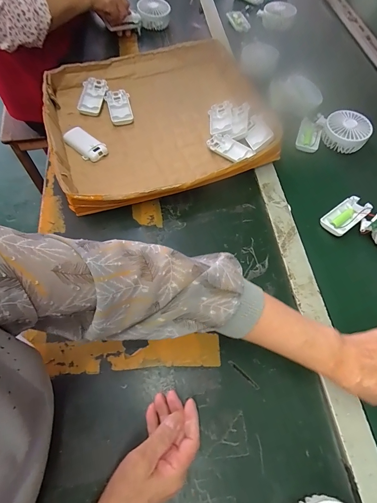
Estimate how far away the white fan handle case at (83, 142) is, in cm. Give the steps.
Opposite edges: (66, 132), (103, 157)
True span ≈ 9.0 cm
Span in the image = √((103 − 66)² + (157 − 132)²) = 45 px
Focal length ≈ 290 px
Depth = focal length × true span / span in the image = 290 × 9.0 / 45 = 58.0 cm
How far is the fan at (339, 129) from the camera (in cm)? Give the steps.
Opposite edges: (298, 130), (372, 133)
True span ≈ 15.1 cm
Span in the image = √((372 − 298)² + (133 − 130)²) = 74 px
Depth = focal length × true span / span in the image = 290 × 15.1 / 74 = 59.2 cm
